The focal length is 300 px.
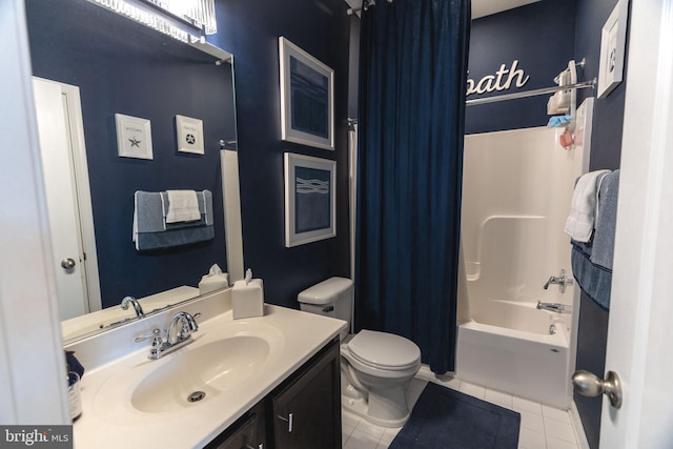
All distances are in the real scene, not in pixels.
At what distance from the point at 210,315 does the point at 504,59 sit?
2.98 meters

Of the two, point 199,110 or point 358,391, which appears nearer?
point 199,110

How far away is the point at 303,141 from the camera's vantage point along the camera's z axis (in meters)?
1.80

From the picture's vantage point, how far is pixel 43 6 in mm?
821

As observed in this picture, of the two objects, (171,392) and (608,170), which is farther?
(608,170)

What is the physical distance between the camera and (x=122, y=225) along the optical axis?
1.01 m

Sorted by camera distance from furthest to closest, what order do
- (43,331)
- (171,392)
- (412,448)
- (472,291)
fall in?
1. (472,291)
2. (412,448)
3. (171,392)
4. (43,331)

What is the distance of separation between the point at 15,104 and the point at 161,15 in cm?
110

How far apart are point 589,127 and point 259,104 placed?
1.82 m

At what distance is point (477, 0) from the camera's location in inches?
94.0

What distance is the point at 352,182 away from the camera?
235 cm

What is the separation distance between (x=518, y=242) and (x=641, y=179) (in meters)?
2.36

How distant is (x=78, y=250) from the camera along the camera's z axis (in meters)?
0.92

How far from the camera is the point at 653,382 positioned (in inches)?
17.1

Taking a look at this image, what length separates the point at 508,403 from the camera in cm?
190

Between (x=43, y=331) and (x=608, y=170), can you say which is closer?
(x=43, y=331)

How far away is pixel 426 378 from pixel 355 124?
196 centimetres

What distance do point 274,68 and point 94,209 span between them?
3.67 feet

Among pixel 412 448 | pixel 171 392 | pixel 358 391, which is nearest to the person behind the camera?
pixel 171 392

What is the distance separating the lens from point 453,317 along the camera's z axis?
2.03 metres

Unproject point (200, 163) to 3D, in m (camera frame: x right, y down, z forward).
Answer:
(-0.58, -0.26, 1.26)

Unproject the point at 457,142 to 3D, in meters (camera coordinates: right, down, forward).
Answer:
(0.77, -0.52, 1.87)

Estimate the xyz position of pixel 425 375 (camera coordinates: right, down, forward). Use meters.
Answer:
(0.65, 1.11, 2.18)
